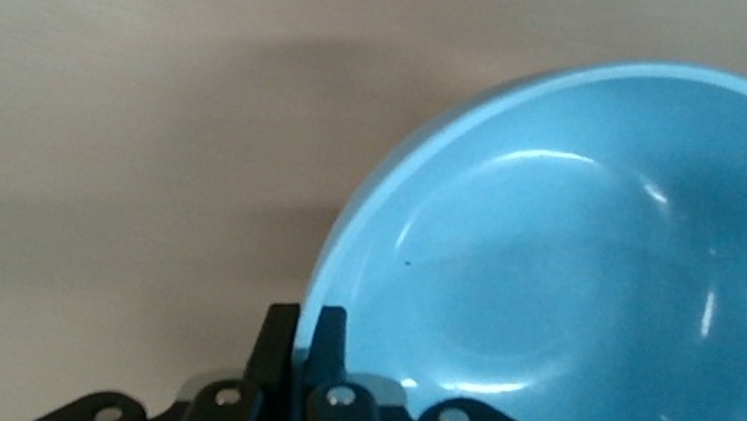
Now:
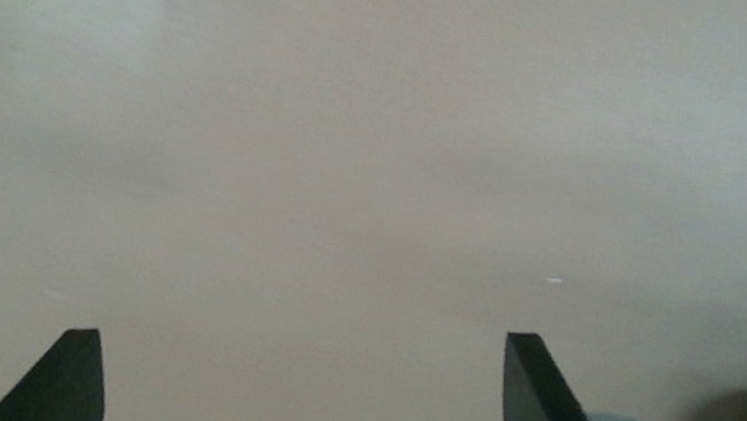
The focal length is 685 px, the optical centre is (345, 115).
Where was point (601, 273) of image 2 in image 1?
out of view
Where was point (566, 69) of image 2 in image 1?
out of view
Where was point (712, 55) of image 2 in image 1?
out of view
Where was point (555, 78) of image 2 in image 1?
out of view
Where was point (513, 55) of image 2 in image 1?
out of view
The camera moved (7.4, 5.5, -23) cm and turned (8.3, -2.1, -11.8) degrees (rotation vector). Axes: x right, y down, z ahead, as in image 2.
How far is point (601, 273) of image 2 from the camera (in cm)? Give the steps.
In image 1: out of view, so can't triangulate
Estimated depth ≈ 46.2 cm
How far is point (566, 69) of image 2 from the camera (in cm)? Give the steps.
In image 1: out of view, so can't triangulate
Estimated depth ≈ 45.6 cm
